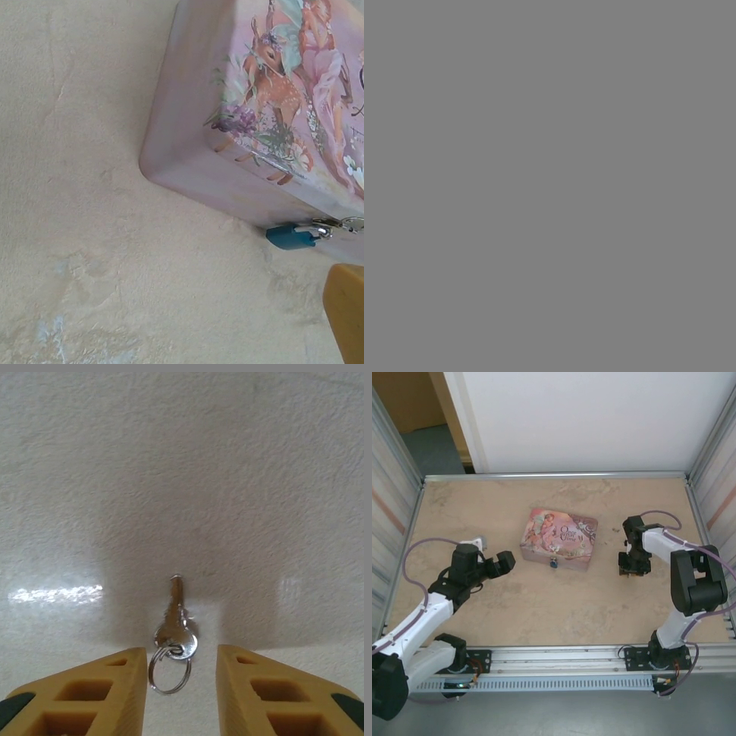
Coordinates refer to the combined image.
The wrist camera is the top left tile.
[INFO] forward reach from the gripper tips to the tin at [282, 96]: 12.5 cm
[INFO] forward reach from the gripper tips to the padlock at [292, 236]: 12.9 cm
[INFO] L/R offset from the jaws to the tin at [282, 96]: right: 7.4 cm
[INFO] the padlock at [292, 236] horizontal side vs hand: right
